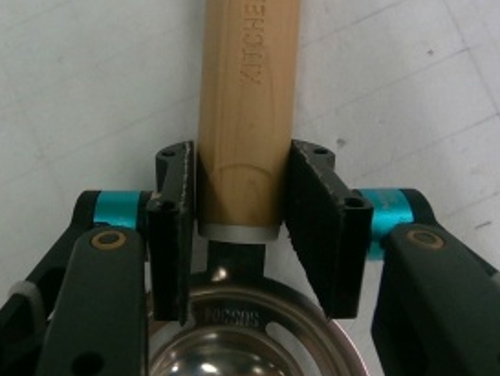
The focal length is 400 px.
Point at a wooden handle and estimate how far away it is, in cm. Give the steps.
Pixel: (248, 77)
Opposite edges: (202, 86), (294, 92)
Size in pixels = √((294 − 202)² + (92 − 86)²) = 92 px
Actual size ≈ 2.0 cm
Depth = focal length × actual size ÷ size in pixels = 400 × 2.0 ÷ 92 = 8.7 cm
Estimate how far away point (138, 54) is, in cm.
11.0
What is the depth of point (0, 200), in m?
0.11
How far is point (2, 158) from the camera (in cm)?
11.0
